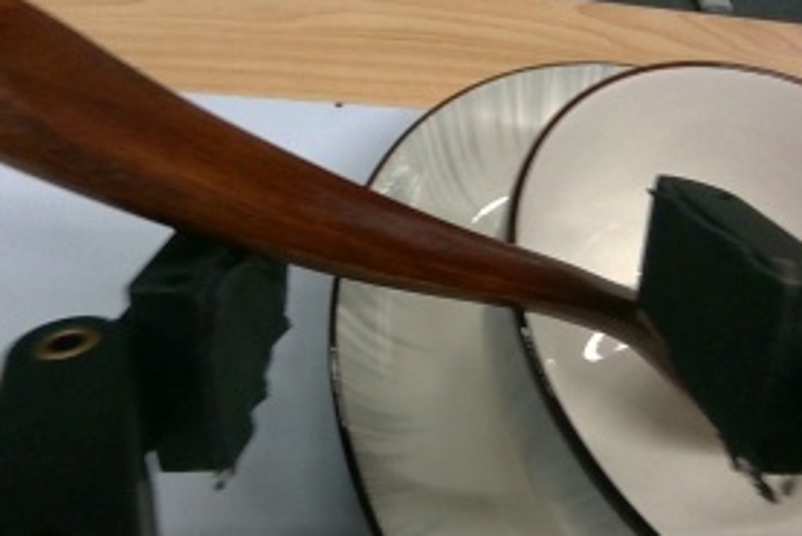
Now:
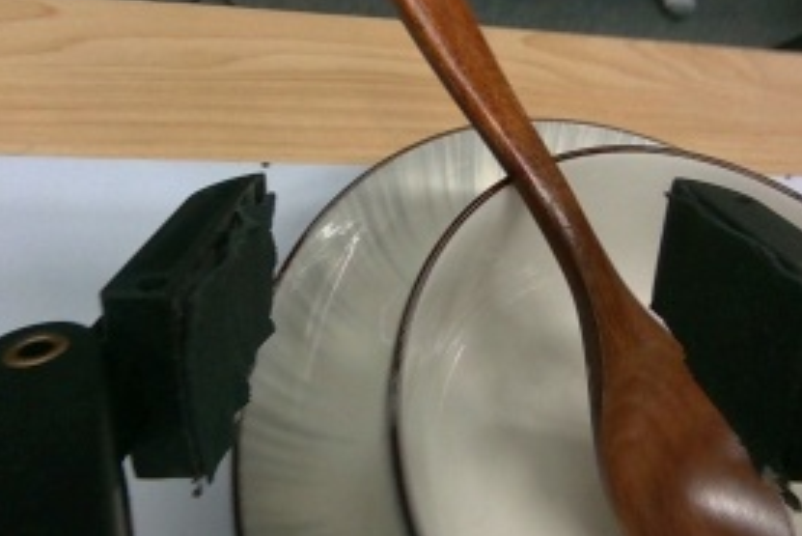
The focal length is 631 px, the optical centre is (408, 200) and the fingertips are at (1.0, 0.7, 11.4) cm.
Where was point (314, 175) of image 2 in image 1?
[382, 114]
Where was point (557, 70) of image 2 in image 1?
[610, 37]
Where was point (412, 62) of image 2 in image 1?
[470, 24]
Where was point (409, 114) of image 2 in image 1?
[468, 70]
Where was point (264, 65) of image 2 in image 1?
[330, 22]
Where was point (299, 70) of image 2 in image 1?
[363, 27]
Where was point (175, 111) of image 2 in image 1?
[248, 59]
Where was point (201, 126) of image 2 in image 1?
[272, 74]
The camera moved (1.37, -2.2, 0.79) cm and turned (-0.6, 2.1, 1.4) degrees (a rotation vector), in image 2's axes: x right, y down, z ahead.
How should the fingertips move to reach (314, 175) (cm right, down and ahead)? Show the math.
In image 1: (382, 114)
Lens distortion: small
Without the rotation = (382, 114) rotated by (0.6, -2.1, -1.4) degrees = (357, 108)
Disparity in y = 108 − 175 = -67 px
Pixels from centre = 108 − 200 = -92 px
Depth = (focal length × move down − pixels from centre × move ahead) / disparity = (631 × (-2.2) − (-92) × 0.79) / (-67) = (-1388.2 − (-72.68)) / (-67) = -1315.52 / (-67) = 19.6 cm
Right of the camera = (x − centre x) × depth / focal length = (314 − 408) × 19.6 / 631 = -2.9 cm
Down from the camera = (y − centre y) × depth / focal length = (175 − 200) × 19.6 / 631 = -0.8 cm
Offset = (right, down, depth) − fingertips = (-2.9, -0.8, 19.6) − (1.0, 0.7, 11.4) = (-3.9, -1.5, 8.2) cm
If I closed now, would that point be between the fingertips? no
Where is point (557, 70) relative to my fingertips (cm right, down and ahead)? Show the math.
In image 1: (610, 37)
Lens distortion: small
Without the rotation = (610, 37) rotated by (0.6, -2.1, -1.4) degrees = (581, 27)
Disparity in y = 27 − 70 = -43 px
Pixels from centre = 27 − 200 = -173 px
Depth = (focal length × move down − pixels from centre × move ahead) / disparity = (631 × (-2.2) − (-173) × 0.79) / (-43) = (-1388.2 − (-136.67)) / (-43) = -1251.53 / (-43) = 29.1 cm
Right of the camera = (x − centre x) × depth / focal length = (557 − 408) × 29.1 / 631 = 6.9 cm
Down from the camera = (y − centre y) × depth / focal length = (70 − 200) × 29.1 / 631 = -6.0 cm
Offset = (right, down, depth) − fingertips = (6.9, -6.0, 29.1) − (1.0, 0.7, 11.4) = (5.9, -6.7, 17.7) cm
If I closed now, would that point be between the fingertips? no
